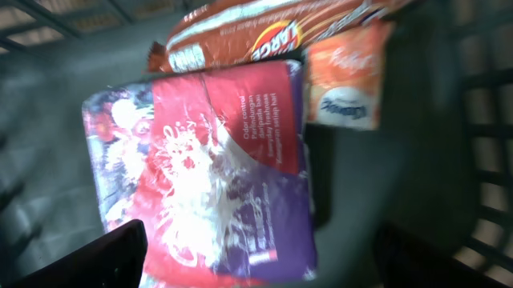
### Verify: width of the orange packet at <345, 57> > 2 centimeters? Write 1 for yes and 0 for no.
1

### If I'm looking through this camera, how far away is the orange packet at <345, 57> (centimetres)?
roughly 15.8 centimeters

